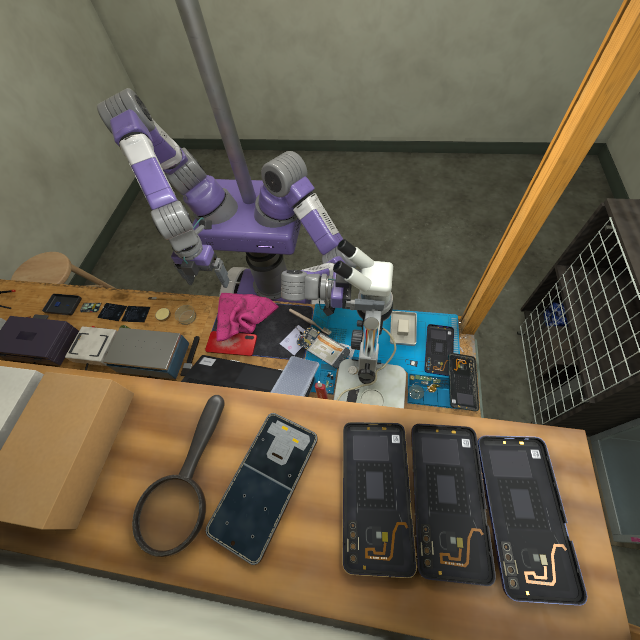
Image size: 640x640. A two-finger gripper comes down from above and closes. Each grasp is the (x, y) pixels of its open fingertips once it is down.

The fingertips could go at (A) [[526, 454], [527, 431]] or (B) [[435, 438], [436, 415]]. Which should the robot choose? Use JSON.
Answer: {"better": "B", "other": "slips"}

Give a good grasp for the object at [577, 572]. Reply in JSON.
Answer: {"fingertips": [[455, 565], [458, 596]]}

